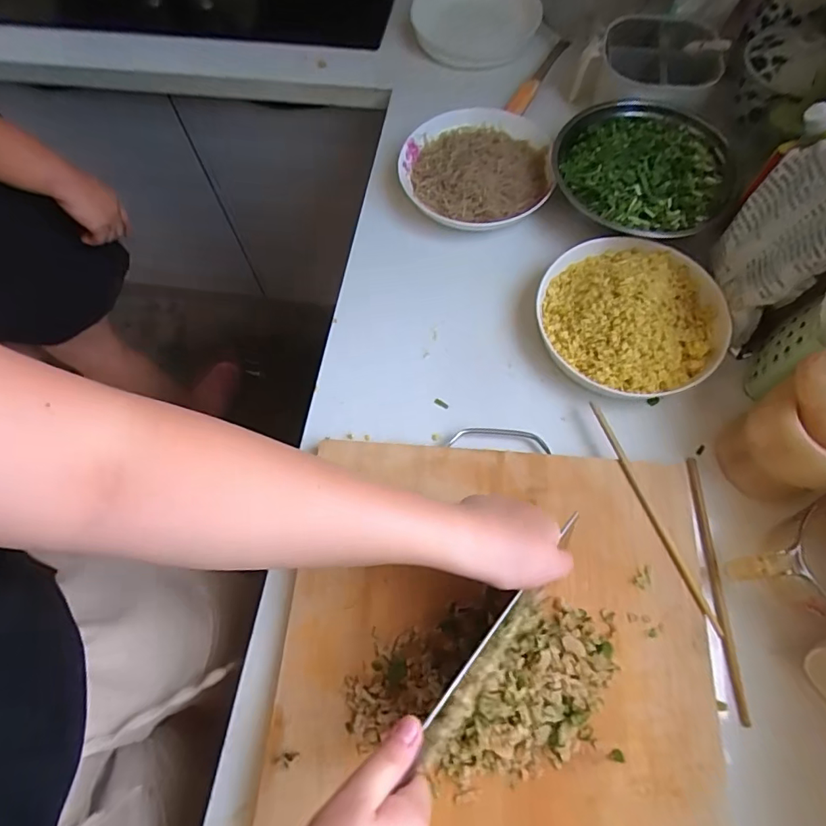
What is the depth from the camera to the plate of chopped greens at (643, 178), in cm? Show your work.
Edge pixels: (552, 169), (735, 169)
Real span parallel to the image plane ≈ 21.6 cm
Span in pixels = 735 - 552 = 183 px
Focal length ≈ 500 px
Distance from the camera = focal length · real span / span in pixels = 500 · 21.6 / 183 = 59.0 cm
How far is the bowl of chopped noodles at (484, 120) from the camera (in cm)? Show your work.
Edge pixels: (396, 170), (551, 171)
Real span parallel to the image plane ≈ 19.8 cm
Span in pixels = √((551 - 396)² + (171 - 170)²) = 155 px
Distance from the camera = focal length · real span / span in pixels = 500 · 19.8 / 155 = 63.9 cm
